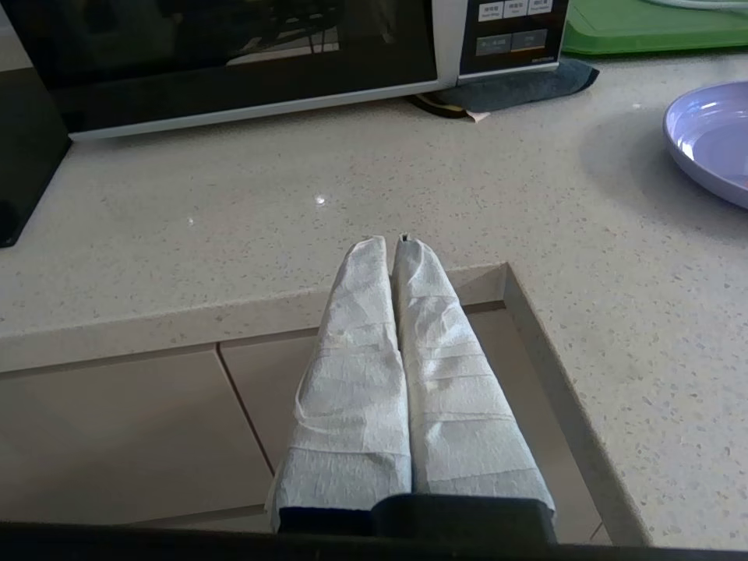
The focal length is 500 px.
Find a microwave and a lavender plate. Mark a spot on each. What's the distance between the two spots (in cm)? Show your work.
Microwave: at (151, 65), depth ~ 45.6 cm
Lavender plate: at (739, 123), depth ~ 44.5 cm
Gap in the image plane ~ 53.3 cm
Depth gap = 45.6 - 44.5 = 1.1 cm
Distance = sqrt(gap in the image plane**2 + depth gap**2) = sqrt(53.3**2 + 1.1**2) = 53.3 cm
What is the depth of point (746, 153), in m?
0.41
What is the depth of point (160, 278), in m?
0.38
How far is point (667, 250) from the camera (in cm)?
34.7
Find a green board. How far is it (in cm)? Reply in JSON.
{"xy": [615, 26], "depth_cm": 56.8}
